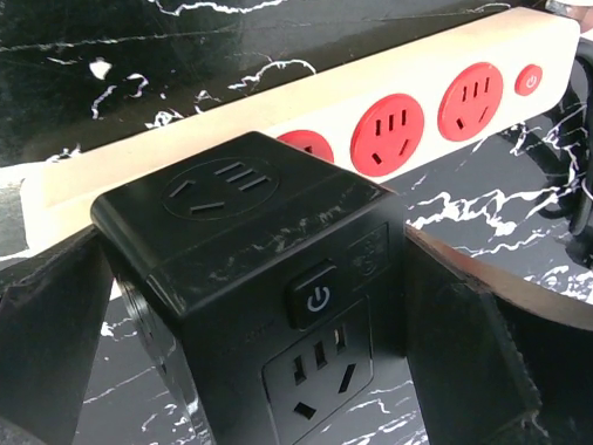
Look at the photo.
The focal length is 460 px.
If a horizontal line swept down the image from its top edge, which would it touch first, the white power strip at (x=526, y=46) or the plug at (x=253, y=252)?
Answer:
the white power strip
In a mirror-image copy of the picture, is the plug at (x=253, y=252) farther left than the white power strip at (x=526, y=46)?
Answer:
no
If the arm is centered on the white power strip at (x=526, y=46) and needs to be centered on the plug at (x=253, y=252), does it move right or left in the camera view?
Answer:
left
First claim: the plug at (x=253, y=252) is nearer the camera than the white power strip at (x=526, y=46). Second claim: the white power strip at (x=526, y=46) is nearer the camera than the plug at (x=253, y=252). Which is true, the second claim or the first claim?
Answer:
the first claim
